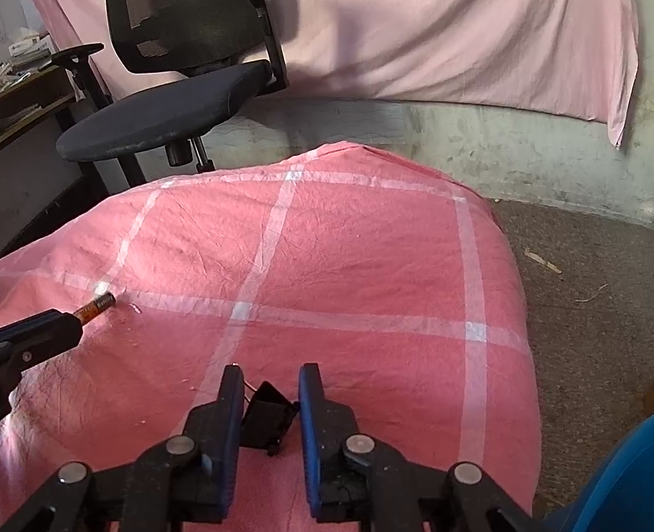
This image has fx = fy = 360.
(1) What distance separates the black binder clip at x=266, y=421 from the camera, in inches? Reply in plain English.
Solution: The black binder clip at x=266, y=421 lies at roughly 4.2 inches from the camera.
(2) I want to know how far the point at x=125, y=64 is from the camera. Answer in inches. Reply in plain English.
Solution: From the viewpoint of this photo, the point at x=125, y=64 is 31.9 inches away.
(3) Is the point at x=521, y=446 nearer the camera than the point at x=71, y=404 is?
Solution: Yep.
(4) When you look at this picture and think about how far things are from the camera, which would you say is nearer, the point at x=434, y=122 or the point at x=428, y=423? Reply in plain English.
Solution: In the depth comparison of the point at x=434, y=122 and the point at x=428, y=423, the closer one is the point at x=428, y=423.
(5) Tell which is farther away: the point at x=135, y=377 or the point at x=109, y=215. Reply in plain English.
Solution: From the camera's viewpoint, the farther of the point at x=135, y=377 and the point at x=109, y=215 is the point at x=109, y=215.
